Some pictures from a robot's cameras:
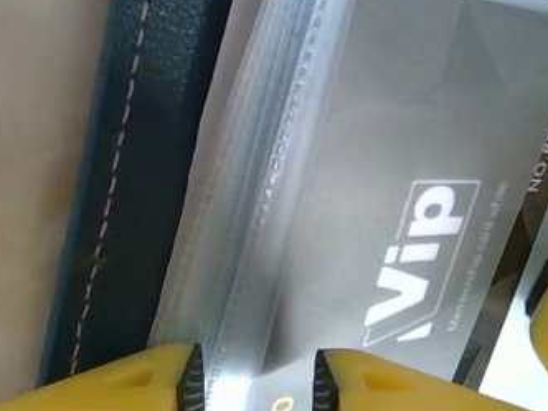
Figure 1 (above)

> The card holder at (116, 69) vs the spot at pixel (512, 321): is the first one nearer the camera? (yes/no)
yes
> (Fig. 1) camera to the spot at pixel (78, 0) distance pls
7.1 cm
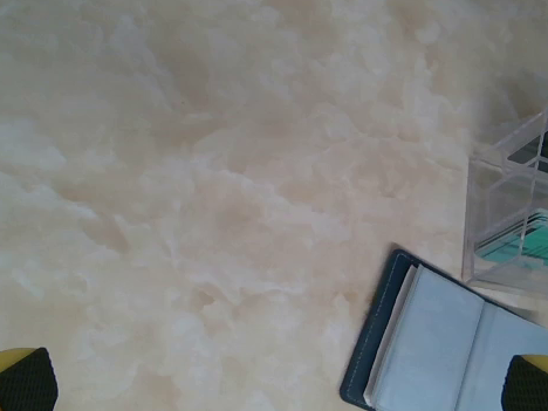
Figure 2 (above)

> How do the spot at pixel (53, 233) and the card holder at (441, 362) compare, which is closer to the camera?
the spot at pixel (53, 233)
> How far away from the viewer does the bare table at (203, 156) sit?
27.6 cm
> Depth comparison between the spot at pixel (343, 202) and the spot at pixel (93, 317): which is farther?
the spot at pixel (343, 202)
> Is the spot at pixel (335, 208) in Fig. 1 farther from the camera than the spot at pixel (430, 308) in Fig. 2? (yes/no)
no
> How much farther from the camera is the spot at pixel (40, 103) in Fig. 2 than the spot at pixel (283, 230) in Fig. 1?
16.1 cm
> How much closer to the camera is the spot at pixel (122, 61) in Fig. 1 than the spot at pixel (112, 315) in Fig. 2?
17.4 cm
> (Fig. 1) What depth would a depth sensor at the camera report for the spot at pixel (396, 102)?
8.6 cm
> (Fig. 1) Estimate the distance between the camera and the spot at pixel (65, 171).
7.9 cm
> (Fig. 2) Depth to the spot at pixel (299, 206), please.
29.3 cm
